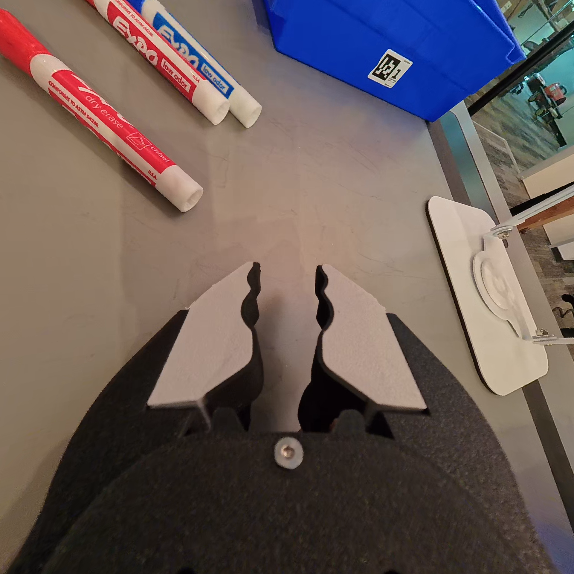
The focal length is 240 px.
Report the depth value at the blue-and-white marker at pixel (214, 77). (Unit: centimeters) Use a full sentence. In this image, the depth of the blue-and-white marker at pixel (214, 77) is roughly 16.8 centimeters.
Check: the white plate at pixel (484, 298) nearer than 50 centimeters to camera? yep
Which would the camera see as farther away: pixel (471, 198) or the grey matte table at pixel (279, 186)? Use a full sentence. Between the grey matte table at pixel (279, 186) and pixel (471, 198), the one that lies farther from the camera is pixel (471, 198).
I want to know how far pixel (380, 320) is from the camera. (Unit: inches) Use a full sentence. From the lens, pixel (380, 320) is about 3.5 inches away.
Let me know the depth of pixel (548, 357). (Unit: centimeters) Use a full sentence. The range from the camera to pixel (548, 357) is 31.9 centimeters.
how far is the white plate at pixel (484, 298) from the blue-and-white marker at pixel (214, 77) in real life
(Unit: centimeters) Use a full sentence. Measured in 3D, the distance from the blue-and-white marker at pixel (214, 77) to the white plate at pixel (484, 298) is 33.0 centimeters.
